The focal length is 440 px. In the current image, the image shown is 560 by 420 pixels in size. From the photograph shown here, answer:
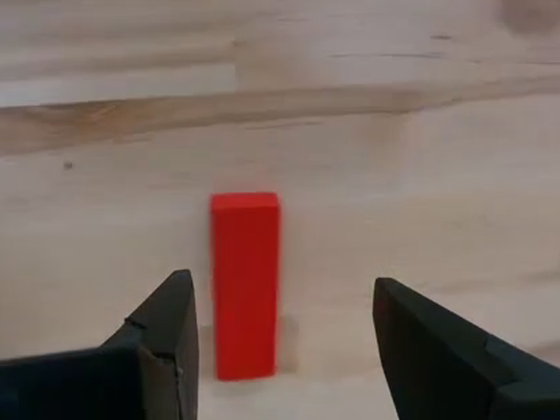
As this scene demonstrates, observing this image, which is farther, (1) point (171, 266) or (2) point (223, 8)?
(1) point (171, 266)

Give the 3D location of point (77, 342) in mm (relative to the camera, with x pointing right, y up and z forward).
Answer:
(-82, -54, 177)

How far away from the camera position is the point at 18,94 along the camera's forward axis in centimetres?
14.0

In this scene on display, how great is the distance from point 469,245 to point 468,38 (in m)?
0.086

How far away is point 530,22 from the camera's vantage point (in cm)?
15.9

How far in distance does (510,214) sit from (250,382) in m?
0.138

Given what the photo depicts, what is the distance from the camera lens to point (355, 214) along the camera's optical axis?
17.6 centimetres

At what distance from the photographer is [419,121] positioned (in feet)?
0.546

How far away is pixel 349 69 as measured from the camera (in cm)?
15.5

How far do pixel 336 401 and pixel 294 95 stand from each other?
0.486ft

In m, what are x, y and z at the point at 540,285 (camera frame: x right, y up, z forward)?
(0.124, -0.036, 0.206)

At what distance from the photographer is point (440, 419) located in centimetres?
7.2

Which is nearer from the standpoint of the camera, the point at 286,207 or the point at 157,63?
the point at 157,63

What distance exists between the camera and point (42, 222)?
0.514 ft

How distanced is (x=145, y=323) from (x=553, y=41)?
17.4 cm

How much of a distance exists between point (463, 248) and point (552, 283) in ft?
0.183

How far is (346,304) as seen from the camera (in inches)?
7.56

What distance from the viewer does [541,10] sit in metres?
0.158

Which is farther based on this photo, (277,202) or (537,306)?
(537,306)

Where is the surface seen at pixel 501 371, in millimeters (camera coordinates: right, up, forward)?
(32, -23, 62)

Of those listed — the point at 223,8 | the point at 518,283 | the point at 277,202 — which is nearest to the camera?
the point at 223,8

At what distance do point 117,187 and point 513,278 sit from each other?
177mm

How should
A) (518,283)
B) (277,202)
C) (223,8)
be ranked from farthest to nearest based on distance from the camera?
(518,283) > (277,202) > (223,8)
